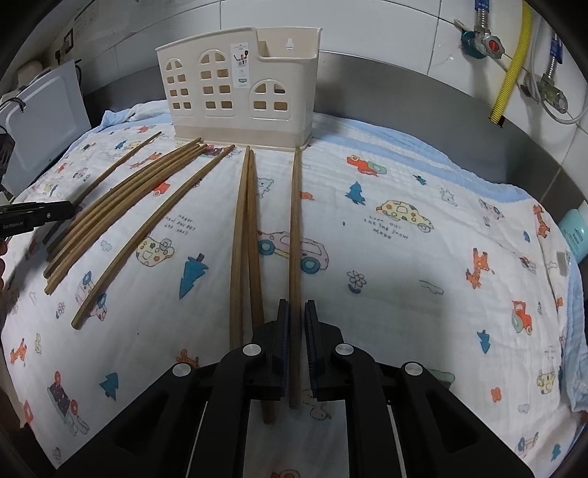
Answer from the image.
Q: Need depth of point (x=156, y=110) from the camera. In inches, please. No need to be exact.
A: 13 in.
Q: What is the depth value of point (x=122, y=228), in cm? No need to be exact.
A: 16 cm.
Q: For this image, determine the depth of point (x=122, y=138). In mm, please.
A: 290 mm.
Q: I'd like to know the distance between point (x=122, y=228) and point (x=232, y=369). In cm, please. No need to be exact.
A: 17 cm.
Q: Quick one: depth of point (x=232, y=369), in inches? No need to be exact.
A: 3 in.
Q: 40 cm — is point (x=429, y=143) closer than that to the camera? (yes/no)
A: Yes.
